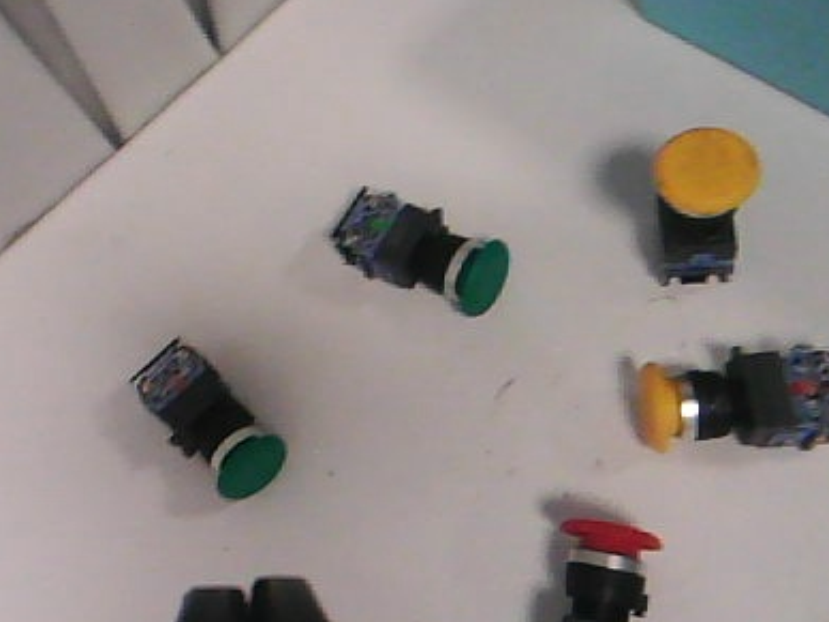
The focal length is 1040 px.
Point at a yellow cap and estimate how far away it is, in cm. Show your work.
Pixel: (706, 169)
Edge pixels: (707, 129), (707, 216)
Apparent size = 216 - 129 = 87 px
Real size ≈ 3.6 cm
Depth = focal length × real size / apparent size = 1040 × 3.6 / 87 = 43.0 cm
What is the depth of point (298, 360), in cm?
52.3
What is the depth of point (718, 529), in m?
0.437
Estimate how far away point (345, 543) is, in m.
0.483
